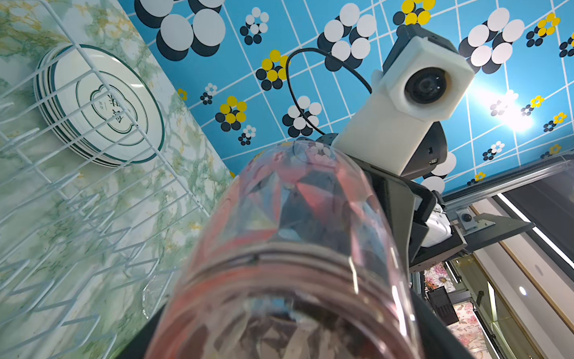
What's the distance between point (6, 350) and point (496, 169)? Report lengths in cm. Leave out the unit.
104.3
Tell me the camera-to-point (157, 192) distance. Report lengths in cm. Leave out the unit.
47.2
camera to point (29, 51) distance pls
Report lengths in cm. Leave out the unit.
35.0
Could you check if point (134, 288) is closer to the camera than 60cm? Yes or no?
Yes.
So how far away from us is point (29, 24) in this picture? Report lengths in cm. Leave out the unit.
36.0
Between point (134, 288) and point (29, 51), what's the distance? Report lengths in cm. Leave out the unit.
33.1
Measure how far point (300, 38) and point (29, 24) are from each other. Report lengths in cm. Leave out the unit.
48.4
